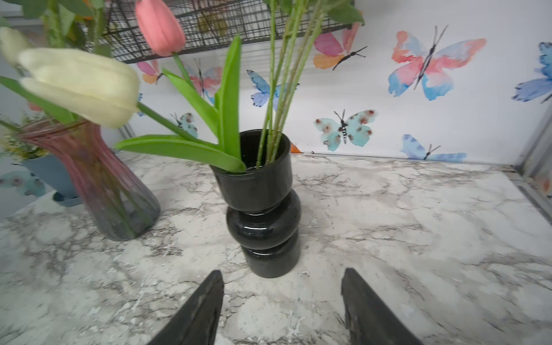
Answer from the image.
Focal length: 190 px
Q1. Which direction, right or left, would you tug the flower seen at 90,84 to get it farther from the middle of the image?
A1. Left.

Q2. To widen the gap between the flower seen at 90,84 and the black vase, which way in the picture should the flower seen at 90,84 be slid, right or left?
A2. Left.

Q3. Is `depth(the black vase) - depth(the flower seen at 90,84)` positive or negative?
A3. Positive.

